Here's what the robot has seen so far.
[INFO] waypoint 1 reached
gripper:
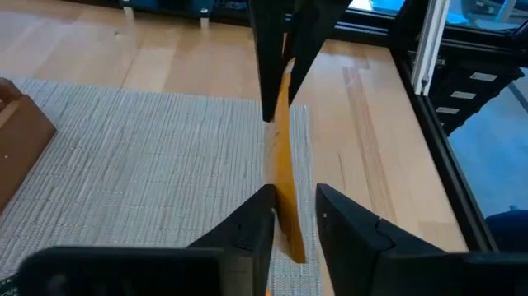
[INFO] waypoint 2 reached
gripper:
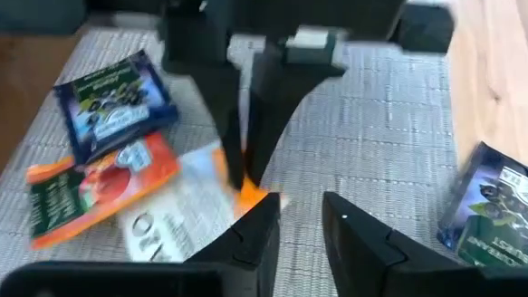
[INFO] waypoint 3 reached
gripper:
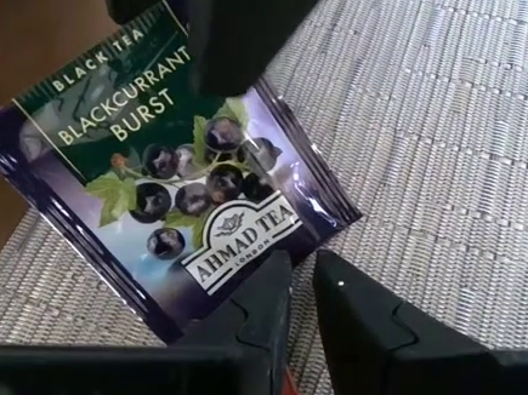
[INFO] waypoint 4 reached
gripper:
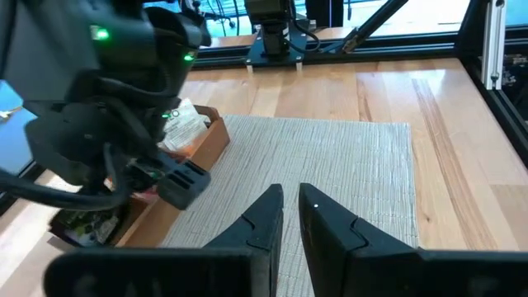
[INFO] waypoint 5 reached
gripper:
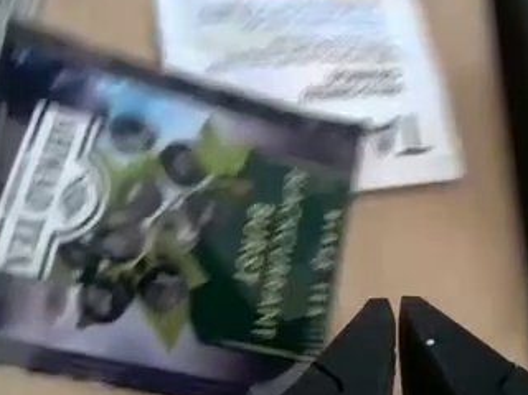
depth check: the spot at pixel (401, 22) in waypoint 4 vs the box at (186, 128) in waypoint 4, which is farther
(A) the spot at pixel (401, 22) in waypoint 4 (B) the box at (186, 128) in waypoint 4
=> A
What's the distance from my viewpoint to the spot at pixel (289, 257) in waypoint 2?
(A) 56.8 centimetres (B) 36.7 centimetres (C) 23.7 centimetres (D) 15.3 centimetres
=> D
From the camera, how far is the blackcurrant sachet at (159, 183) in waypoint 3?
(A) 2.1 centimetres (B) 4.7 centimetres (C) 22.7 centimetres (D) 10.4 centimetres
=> D
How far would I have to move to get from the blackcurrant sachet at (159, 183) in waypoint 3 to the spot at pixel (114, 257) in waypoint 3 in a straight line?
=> 2.2 centimetres
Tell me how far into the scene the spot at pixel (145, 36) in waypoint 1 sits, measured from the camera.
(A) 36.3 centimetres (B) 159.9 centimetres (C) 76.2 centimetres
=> A
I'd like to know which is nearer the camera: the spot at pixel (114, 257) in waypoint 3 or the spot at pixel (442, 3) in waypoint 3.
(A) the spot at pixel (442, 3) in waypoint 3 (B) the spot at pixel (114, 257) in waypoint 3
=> B
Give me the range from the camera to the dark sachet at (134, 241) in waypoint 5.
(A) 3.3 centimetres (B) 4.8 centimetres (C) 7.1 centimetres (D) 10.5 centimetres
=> D
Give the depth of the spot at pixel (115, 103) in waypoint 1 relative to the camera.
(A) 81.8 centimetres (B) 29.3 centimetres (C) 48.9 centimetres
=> B
